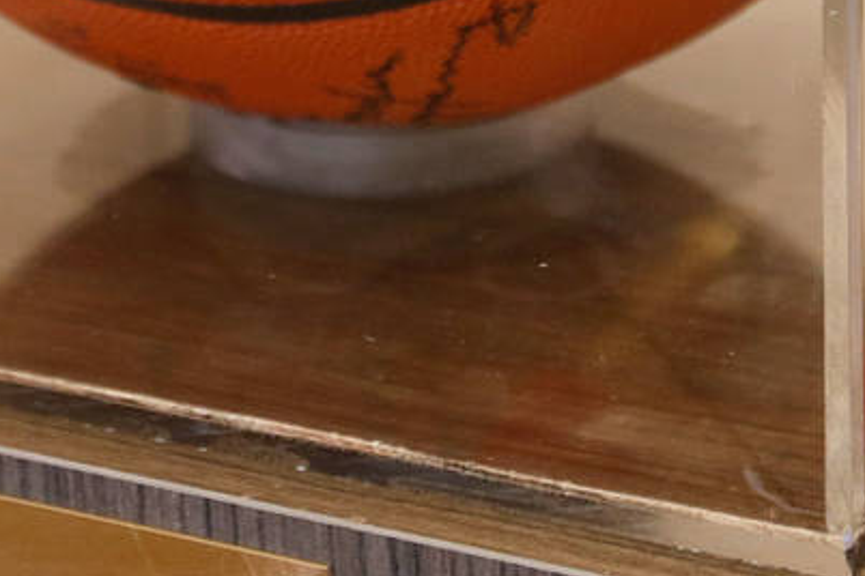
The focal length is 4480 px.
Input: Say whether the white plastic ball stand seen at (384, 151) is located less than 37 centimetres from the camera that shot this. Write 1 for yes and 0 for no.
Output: 0
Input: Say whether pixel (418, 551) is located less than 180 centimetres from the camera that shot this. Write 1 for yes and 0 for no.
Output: 1
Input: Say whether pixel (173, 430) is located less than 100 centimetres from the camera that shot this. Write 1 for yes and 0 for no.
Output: 1
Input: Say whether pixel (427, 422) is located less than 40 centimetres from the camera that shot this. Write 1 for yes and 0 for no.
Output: 0
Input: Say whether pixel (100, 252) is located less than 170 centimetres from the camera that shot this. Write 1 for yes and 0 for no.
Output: 1
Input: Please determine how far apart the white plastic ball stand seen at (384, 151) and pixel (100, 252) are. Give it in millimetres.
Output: About 58 millimetres.
